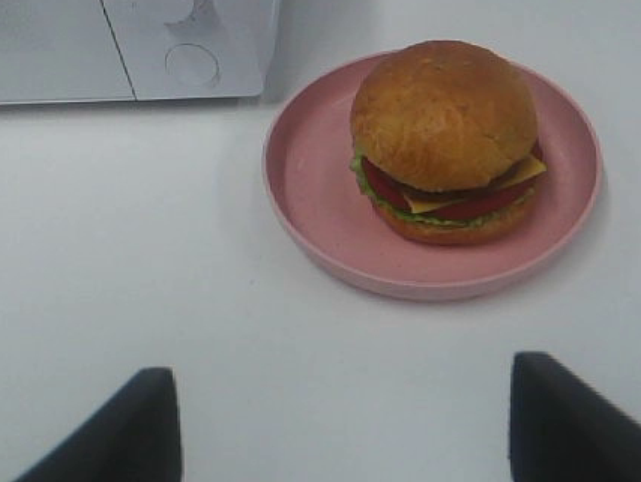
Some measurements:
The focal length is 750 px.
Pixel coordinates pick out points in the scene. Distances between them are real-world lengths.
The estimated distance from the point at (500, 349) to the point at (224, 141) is 24 centimeters.
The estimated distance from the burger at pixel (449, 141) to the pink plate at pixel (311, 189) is 12 centimeters.
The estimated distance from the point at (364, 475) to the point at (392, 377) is 5 centimeters.
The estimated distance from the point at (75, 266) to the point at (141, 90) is 14 centimeters.
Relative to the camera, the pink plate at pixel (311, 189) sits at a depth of 48 centimeters.
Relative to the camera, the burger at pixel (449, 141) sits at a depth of 38 centimeters.
